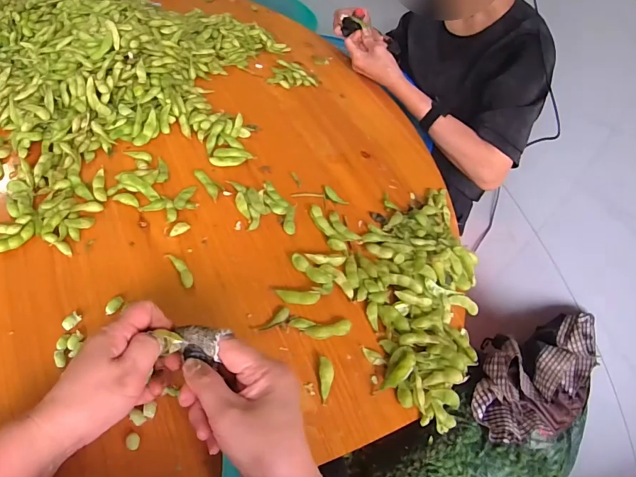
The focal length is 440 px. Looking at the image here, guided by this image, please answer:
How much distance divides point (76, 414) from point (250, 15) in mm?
853

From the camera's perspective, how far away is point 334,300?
0.451m

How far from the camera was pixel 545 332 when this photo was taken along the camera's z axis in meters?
0.919

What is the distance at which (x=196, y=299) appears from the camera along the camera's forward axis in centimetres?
39.7

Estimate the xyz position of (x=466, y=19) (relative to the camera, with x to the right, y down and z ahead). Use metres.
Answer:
(0.352, -0.445, 0.817)

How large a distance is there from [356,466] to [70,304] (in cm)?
101.0

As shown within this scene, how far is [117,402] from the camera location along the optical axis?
0.248 metres

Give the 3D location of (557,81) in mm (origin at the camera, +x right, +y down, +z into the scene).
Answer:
(573, -330, 834)

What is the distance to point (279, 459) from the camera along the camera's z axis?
25.4cm

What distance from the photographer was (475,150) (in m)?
0.747

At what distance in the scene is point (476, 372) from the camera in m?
0.854

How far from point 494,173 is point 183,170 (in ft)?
1.890

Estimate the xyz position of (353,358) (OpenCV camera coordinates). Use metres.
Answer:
(0.039, 0.116, 0.423)

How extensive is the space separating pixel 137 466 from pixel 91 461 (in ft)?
0.123

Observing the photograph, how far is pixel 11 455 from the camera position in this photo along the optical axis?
0.653 ft

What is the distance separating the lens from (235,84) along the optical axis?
2.098 ft
